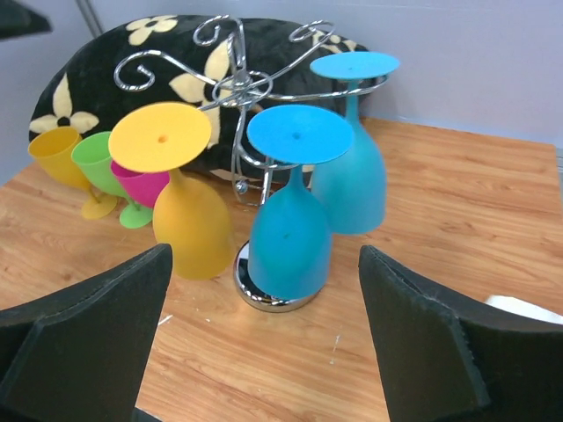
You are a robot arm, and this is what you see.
Query: what depth is the spot at 373,252 at
Result: The spot at 373,252 sits about 13.4 centimeters away.
Query: What's the distance from my viewpoint to the spot at 325,344?
Result: 47.2 centimeters or so.
Query: If I drew a straight line from the spot at 184,20 to the spot at 339,268, how long would it be?
Result: Roughly 53.5 centimeters in a straight line.
Query: Where along the depth axis is the spot at 184,20, counting from the camera?
Result: Close to 63.8 centimeters.
Query: What is the distance between the camera and the spot at 398,228?
Result: Roughly 58.9 centimeters from the viewpoint.
